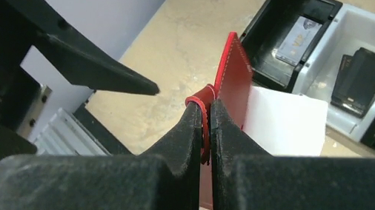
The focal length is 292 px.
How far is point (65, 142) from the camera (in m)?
0.647
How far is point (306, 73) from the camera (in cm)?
44.8
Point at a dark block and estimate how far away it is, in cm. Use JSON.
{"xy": [360, 79], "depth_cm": 48.0}
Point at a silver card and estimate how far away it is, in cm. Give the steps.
Location: (297, 41)
Edges: (284, 61), (310, 19)
Apparent size = sqrt((310 - 284)^2 + (61 - 19)^2) = 49 px
True size ≈ 9.7 cm
Depth = focal length * true size / apparent size = 292 * 9.7 / 49 = 57.8 cm
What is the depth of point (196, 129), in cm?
10.3
